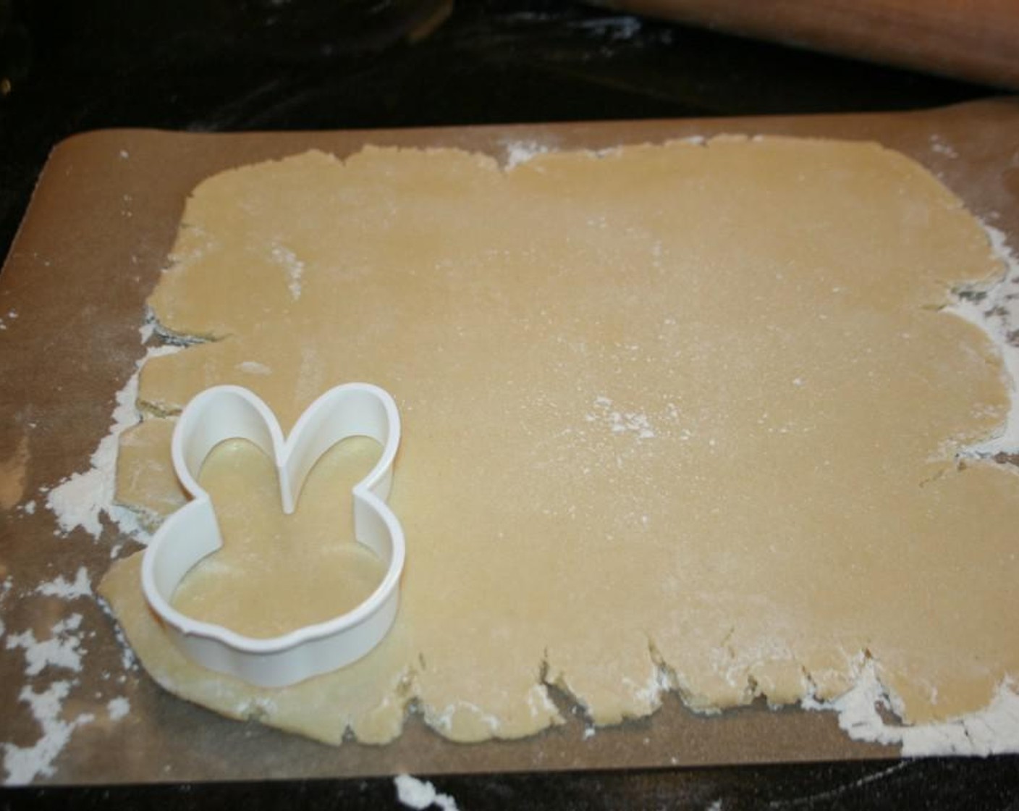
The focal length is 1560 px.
nearer to lens (the white plastic cookie cutter at (292, 472) / point (832, 259)) - The white plastic cookie cutter at (292, 472)
dist the white plastic cookie cutter at (292, 472) to point (832, 259) - 19.7 cm
point (794, 273) depth from viewpoint - 51.2 cm
camera-to-point (677, 618) distance - 42.9 cm
point (274, 384) camera range - 47.4 cm
point-to-point distance point (274, 384)–point (677, 618) - 14.2 cm
